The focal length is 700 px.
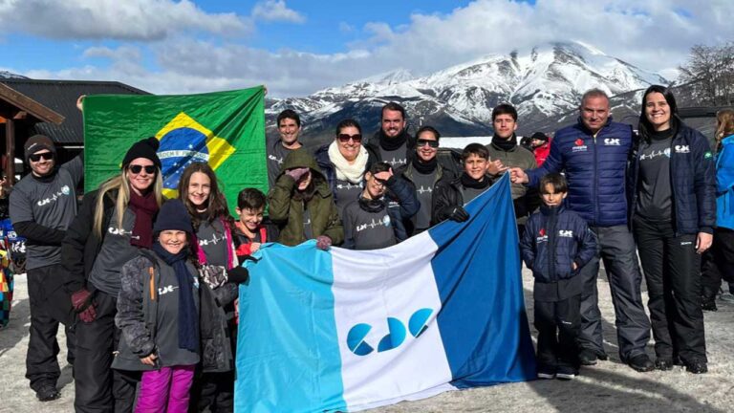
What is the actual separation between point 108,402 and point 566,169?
4.04 meters

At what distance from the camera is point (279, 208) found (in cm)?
560

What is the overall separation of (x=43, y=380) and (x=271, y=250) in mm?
2438

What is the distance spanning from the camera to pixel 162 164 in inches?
263

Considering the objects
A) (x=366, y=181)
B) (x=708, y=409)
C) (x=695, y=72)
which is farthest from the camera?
(x=695, y=72)

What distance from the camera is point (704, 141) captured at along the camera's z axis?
5.67 metres

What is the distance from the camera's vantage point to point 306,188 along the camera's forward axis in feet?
18.8

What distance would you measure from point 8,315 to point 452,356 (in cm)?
587

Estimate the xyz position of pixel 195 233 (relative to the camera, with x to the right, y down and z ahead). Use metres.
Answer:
(-1.17, 0.19, 4.75)

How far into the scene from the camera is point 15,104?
15211 millimetres

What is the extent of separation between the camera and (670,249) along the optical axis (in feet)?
18.8

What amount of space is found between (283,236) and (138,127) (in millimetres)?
2015

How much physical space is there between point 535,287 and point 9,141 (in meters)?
13.5

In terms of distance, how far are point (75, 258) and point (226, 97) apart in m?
2.87

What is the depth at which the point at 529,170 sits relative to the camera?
609cm

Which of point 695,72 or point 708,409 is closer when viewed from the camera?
point 708,409

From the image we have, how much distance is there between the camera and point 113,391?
4.61 metres

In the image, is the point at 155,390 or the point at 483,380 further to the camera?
the point at 483,380

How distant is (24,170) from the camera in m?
18.0

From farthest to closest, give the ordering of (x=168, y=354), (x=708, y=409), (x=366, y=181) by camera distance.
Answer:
1. (x=366, y=181)
2. (x=708, y=409)
3. (x=168, y=354)

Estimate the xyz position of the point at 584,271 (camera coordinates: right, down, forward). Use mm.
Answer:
(1824, 541, 5832)

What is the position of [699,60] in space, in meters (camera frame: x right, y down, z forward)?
(36.15, -15.87, 75.69)

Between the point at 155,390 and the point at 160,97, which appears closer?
the point at 155,390
